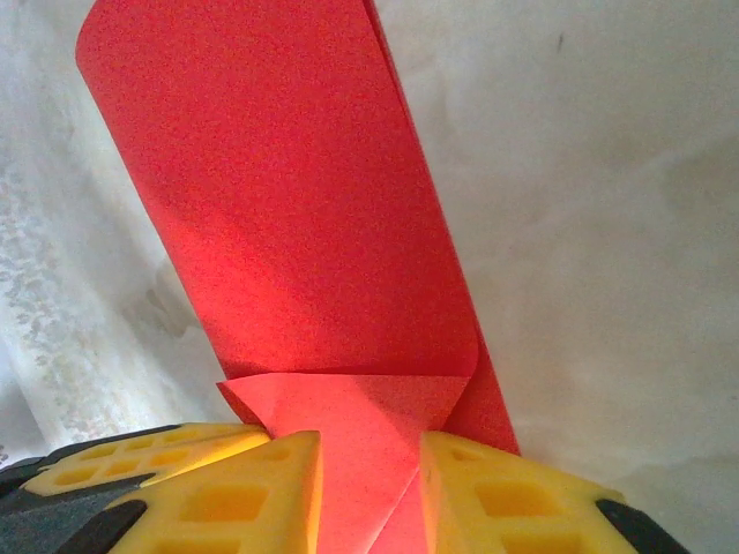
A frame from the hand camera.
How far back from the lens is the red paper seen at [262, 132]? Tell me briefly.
That's 98 mm.
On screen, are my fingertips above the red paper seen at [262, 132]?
Nope.
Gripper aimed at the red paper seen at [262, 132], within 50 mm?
Nope
